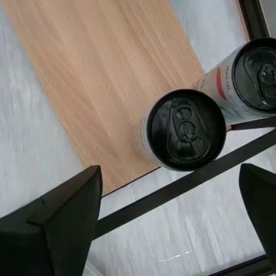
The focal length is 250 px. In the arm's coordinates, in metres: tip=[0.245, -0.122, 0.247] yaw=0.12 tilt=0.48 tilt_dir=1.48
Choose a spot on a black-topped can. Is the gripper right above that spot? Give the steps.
Black-topped can: pixel (184, 128)
Spot straight below the gripper: (136, 169)
Gap right in the image ≈ 0.020 m
Gap up in the image ≈ 0.030 m
Image right, in the arm's axes = (cos(yaw), sin(yaw)) = (cos(0.12), sin(0.12)) = (0.993, 0.120)
Image up, in the arm's axes = (-sin(yaw), cos(yaw)) = (-0.120, 0.993)
Move = gap right × image right + gap up × image up = 0.020 × (0.993, 0.120) + 0.030 × (-0.120, 0.993) = (0.016, 0.032) m
Goal = tip + move = (0.245, -0.122) + (0.016, 0.032) = (0.261, -0.090) m
Length of the move = √(0.016² + 0.032²) = 0.036 m
Lined up (within 0.02 m)? 0.036 ≥ 0.02, so no
